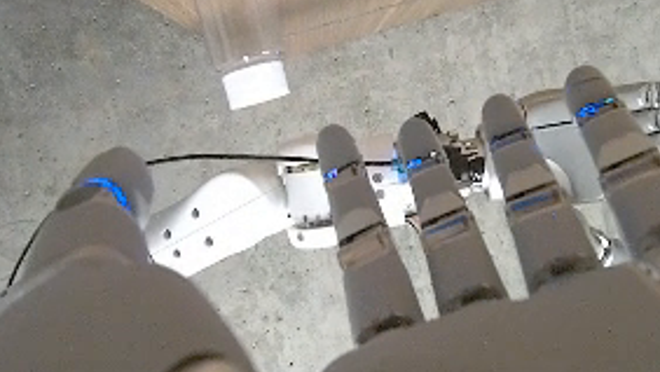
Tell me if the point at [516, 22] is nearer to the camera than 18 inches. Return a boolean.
False

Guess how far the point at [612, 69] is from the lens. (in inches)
34.8 inches

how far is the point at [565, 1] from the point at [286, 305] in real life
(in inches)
27.1 inches

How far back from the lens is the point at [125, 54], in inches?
34.4 inches

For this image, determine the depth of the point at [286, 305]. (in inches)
36.1 inches

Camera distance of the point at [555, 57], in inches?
34.8 inches

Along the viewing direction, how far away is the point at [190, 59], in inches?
34.5 inches

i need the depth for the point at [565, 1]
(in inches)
34.4 inches

